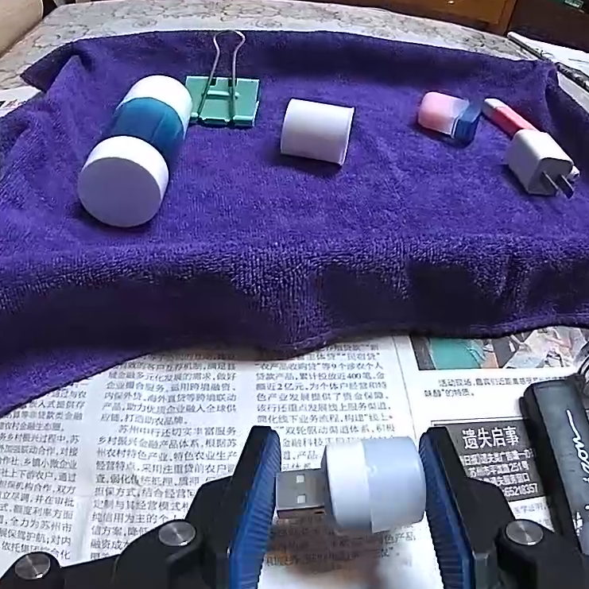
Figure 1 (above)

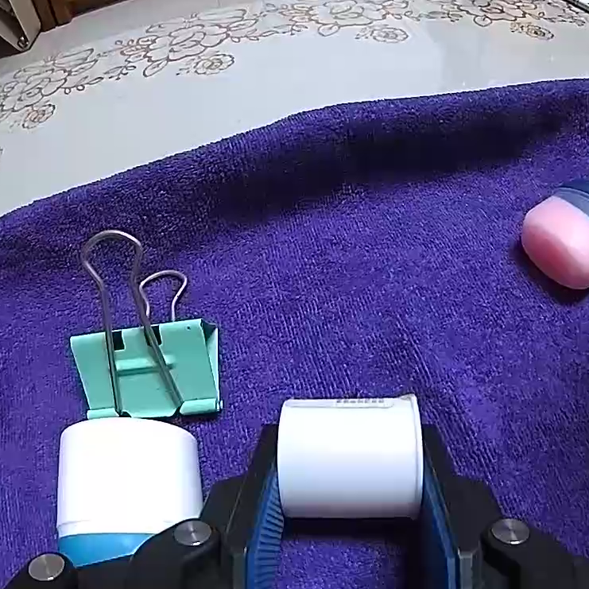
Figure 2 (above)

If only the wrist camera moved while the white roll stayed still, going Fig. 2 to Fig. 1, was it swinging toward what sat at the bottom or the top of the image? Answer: the bottom
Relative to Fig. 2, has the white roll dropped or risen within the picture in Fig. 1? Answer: risen
